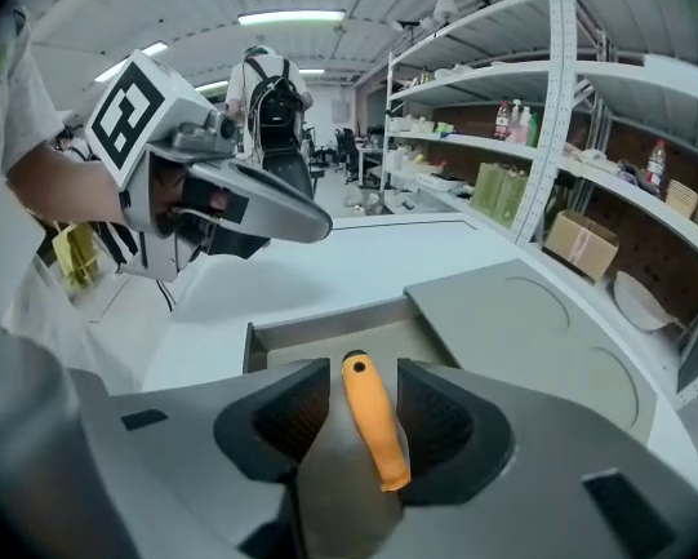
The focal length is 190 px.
The segment joining the orange handle @ 372,433 and point 405,110 has a length of 2769 mm.
Measured from the camera, the orange handle @ 372,433 is 103 mm away.
The depth of point 405,110 is 1789 mm.
The distance between the lens and point 267,282 is 253 mm.
